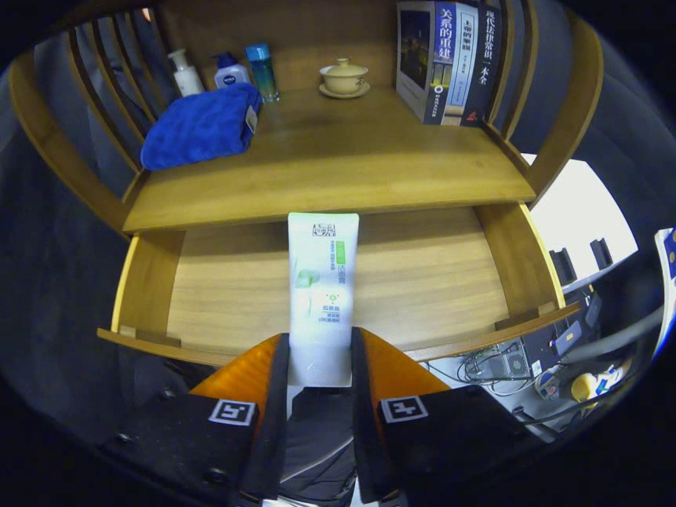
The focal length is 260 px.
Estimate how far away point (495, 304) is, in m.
0.310
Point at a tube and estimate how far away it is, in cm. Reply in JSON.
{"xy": [323, 288], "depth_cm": 13.5}
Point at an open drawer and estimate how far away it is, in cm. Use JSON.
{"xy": [439, 279], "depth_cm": 34.3}
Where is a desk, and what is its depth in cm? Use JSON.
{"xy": [361, 169], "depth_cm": 29.9}
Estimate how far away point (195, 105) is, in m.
0.337
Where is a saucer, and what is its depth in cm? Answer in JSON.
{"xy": [345, 94], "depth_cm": 39.6}
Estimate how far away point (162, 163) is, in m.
0.317
